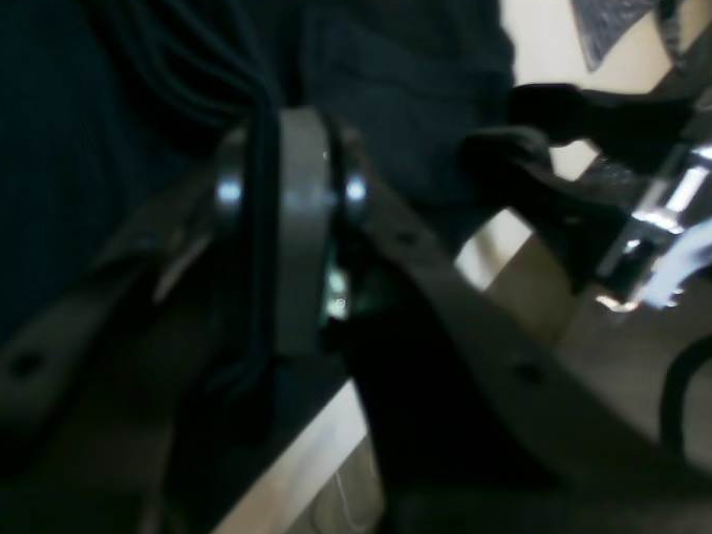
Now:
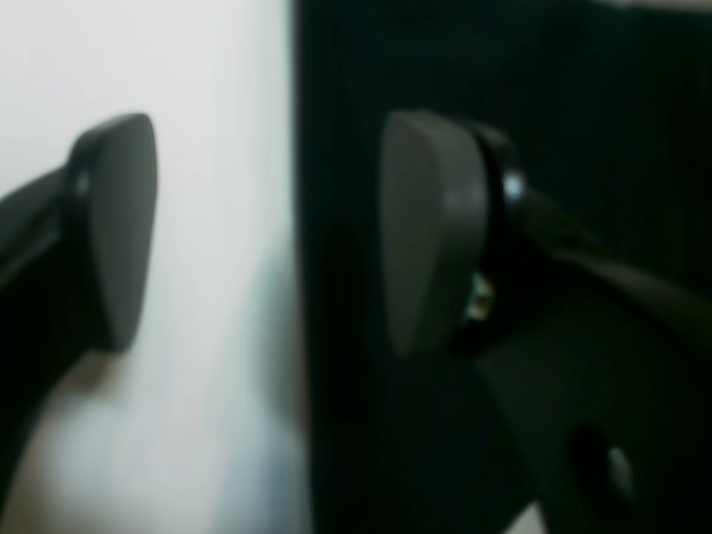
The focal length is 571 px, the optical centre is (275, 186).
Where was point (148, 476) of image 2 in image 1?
out of view
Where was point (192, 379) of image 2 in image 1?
out of view
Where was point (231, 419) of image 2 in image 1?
out of view
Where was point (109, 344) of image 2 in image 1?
on the gripper
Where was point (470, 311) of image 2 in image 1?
on the gripper
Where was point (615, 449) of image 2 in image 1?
on the gripper
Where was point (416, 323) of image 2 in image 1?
on the gripper
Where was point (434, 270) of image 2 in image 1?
on the gripper
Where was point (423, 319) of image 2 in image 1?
on the gripper
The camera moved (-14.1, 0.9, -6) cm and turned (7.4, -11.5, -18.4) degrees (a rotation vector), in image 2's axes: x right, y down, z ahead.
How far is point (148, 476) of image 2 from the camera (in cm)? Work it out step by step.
Same point in image 1: out of view, so can't triangulate
Estimated depth ≈ 13.2 cm
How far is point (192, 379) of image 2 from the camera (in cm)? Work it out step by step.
Same point in image 1: out of view, so can't triangulate
Estimated depth ≈ 14.0 cm
